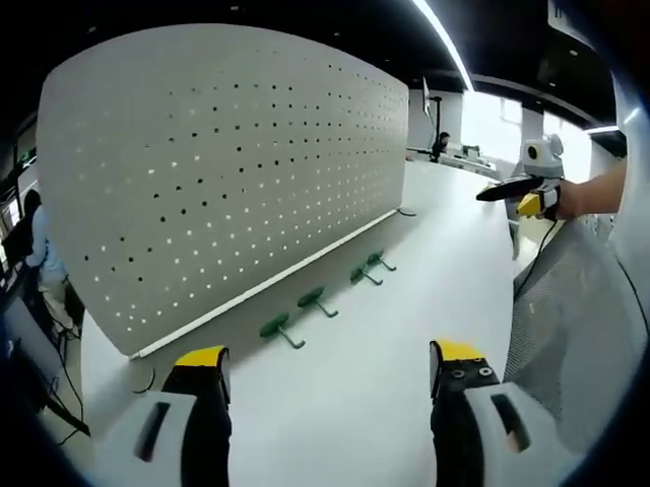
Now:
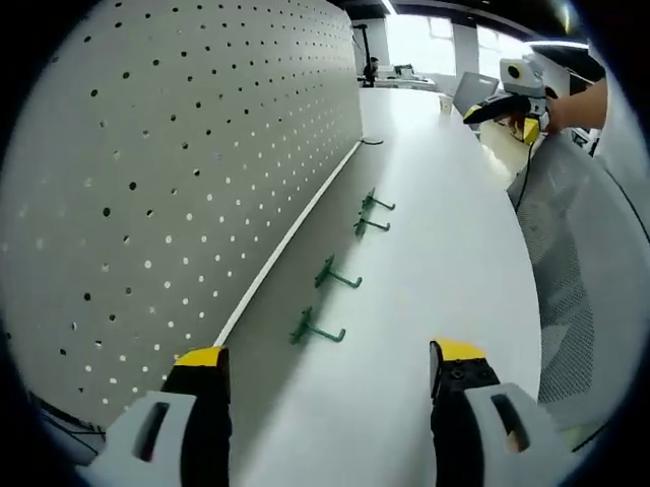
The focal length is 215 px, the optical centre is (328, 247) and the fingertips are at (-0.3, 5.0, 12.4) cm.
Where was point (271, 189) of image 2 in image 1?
[282, 229]
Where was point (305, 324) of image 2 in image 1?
[277, 327]
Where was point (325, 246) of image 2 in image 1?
[322, 281]
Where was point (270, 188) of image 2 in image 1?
[281, 228]
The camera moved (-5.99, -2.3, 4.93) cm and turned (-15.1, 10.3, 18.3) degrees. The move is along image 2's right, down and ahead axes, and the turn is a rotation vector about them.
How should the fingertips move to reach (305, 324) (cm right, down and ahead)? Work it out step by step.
Same point in image 1: (277, 327)
Lens distortion: small
Without the rotation = (277, 327) rotated by (15.1, -10.3, -18.3) degrees = (259, 288)
Shift in x = 259 - 305 = -46 px
Pixels from centre = 259 - 328 = -69 px
Depth = (focal length * move right - pixels from centre * move ahead) / shift = (215 * (-5.99) - (-69) * 4.93) / (-46) = (-1287.85 - (-340.17)) / (-46) = -947.68 / (-46) = 20.6 cm
Right of the camera ~ -2.3 cm
Down from the camera ~ 7.8 cm
Offset = (right, down, depth) - fingertips = (-2.3, 7.8, 20.6) - (-0.3, 5.0, 12.4) = (-2.0, 2.8, 8.2) cm
Between the fingers? no
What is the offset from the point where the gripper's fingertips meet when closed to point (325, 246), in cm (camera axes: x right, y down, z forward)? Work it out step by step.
Same point in image 1: (322, 281)
Lens distortion: small
Without the rotation = (322, 281) rotated by (15.1, -10.3, -18.3) degrees = (285, 231)
Shift in x = 285 - 325 = -40 px
Pixels from centre = 285 - 328 = -43 px
Depth = (focal length * move right - pixels from centre * move ahead) / shift = (215 * (-5.99) - (-43) * 4.93) / (-40) = (-1287.85 - (-211.99)) / (-40) = -1075.86 / (-40) = 26.9 cm
Right of the camera = (x - centre x) * depth / focal length = (325 - 328) * 26.9 / 215 = -0.4 cm
Down from the camera = (y - centre y) * depth / focal length = (246 - 247) * 26.9 / 215 = -0.1 cm
Offset = (right, down, depth) - fingertips = (-0.4, -0.1, 26.9) - (-0.3, 5.0, 12.4) = (-0.1, -5.1, 14.5) cm
Between the fingers? no
